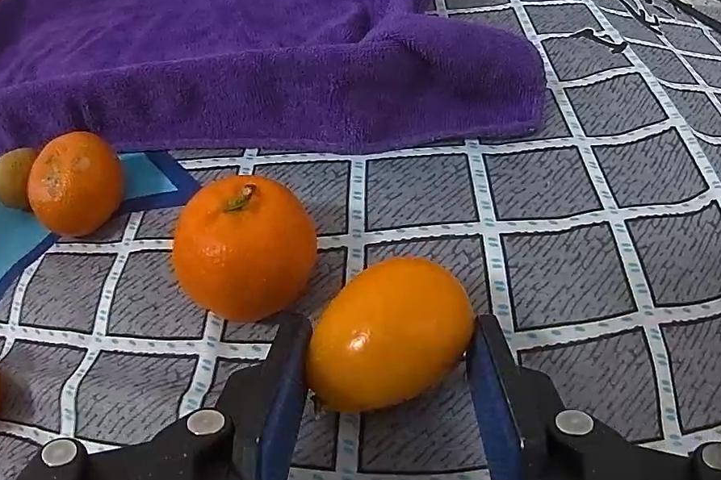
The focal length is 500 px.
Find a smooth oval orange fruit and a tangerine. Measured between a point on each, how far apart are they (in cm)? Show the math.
Smooth oval orange fruit: pixel (400, 321), depth ~ 10.2 cm
Tangerine: pixel (242, 237), depth ~ 12.3 cm
Difference across the image ~ 4.3 cm
Depth difference = 12.3 - 10.2 = 2.1 cm
Total distance = sqrt(difference across the image**2 + depth difference**2) = sqrt(4.3**2 + 2.1**2) = 4.8 cm
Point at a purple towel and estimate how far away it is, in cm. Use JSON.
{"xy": [269, 33], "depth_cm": 24.4}
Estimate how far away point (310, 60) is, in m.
0.168
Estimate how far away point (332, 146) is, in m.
0.185
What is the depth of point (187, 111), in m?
0.180
